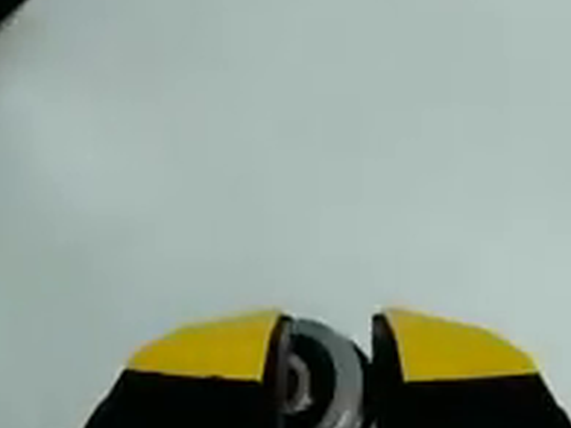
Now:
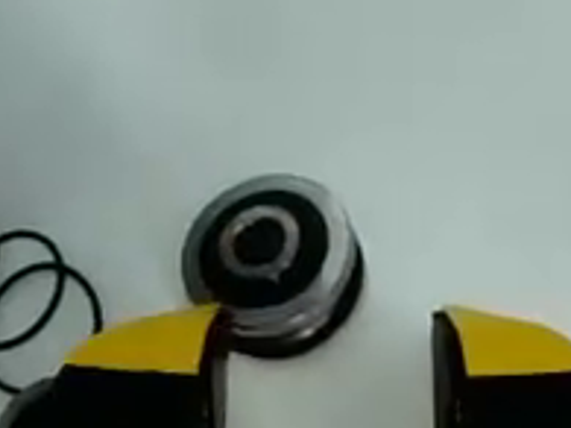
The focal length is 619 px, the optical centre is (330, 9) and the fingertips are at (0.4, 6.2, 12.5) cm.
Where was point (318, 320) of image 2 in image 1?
out of view
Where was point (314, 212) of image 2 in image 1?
[317, 347]
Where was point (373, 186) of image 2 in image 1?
[388, 265]
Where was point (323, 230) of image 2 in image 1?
[329, 363]
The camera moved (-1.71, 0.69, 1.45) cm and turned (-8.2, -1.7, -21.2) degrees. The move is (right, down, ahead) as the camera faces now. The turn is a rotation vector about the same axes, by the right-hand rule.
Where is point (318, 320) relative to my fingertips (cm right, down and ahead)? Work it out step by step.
Same point in image 1: out of view, so can't triangulate
Depth by eye ≈ 12.5 cm
Right of the camera ≈ -0.3 cm
Down from the camera ≈ 6.9 cm
Offset = (right, down, depth) - fingertips = (-0.3, 6.9, 12.5) - (0.4, 6.2, 12.5) = (-0.7, 0.7, 0.0) cm
Between the fingers? yes
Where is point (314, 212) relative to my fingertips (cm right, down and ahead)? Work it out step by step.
Same point in image 1: (317, 347)
Lens distortion: too large to triangulate
Depth by eye ≈ 13.6 cm
Right of the camera = (x - centre x) · depth / focal length = (314 - 330) · 13.6 / 619 = -0.4 cm
Down from the camera = (y - centre y) · depth / focal length = (212 - 9) · 13.6 / 619 = 4.5 cm
Offset = (right, down, depth) - fingertips = (-0.4, 4.5, 13.6) - (0.4, 6.2, 12.5) = (-0.8, -1.7, 1.1) cm
Between the fingers? maybe
